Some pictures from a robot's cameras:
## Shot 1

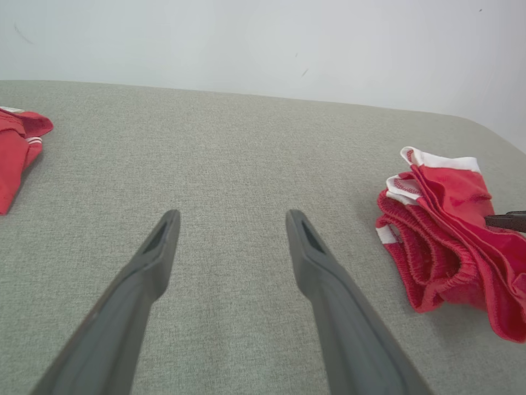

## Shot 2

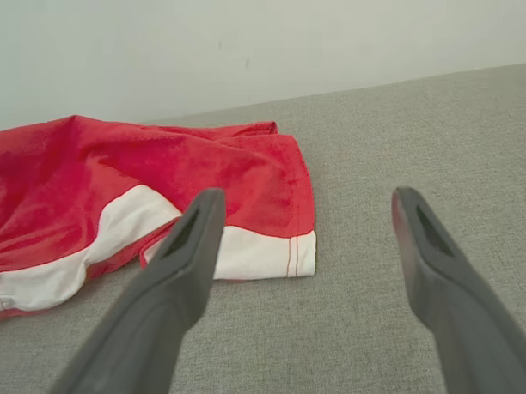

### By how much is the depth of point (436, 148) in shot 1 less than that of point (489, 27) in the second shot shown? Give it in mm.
110 mm.

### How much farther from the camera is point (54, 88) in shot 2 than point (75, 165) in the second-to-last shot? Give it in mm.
438 mm.

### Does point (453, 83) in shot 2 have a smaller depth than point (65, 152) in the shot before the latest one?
No.

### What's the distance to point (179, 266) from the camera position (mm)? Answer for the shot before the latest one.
195 mm.

